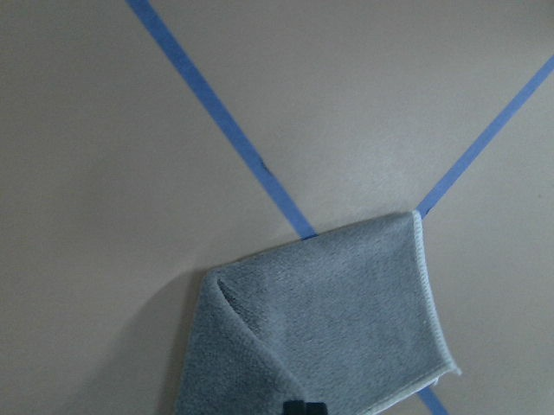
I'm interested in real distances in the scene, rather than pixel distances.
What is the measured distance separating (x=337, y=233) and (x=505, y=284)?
163 mm

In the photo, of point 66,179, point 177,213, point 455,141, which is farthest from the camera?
point 455,141

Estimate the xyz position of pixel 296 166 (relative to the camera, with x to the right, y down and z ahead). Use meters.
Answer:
(0.012, -0.027, 0.252)

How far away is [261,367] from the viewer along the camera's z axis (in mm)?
191

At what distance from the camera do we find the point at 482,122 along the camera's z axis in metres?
0.316

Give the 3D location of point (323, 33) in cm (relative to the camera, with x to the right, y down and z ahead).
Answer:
(3.0, -11.5, 26.3)

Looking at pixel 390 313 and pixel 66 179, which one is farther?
pixel 390 313

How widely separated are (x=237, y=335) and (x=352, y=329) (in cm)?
9.3

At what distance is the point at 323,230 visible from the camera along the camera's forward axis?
0.257 metres

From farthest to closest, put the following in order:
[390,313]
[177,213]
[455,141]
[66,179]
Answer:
[455,141] → [390,313] → [177,213] → [66,179]

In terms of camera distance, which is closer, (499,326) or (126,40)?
(126,40)

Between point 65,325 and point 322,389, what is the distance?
15.3cm

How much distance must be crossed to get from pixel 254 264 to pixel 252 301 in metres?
0.021

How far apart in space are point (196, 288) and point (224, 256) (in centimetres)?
2.4

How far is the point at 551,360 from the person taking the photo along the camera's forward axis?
33.8 centimetres

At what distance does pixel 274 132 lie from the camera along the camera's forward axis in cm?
24.7

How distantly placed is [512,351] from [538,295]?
5.4cm

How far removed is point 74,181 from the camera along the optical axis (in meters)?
0.203

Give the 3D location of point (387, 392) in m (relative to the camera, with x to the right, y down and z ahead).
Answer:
(0.074, 0.124, 0.271)

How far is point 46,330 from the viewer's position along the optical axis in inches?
7.74

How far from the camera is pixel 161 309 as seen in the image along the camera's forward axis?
0.218 meters

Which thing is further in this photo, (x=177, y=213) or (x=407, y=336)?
(x=407, y=336)

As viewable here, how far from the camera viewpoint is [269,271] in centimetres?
23.9
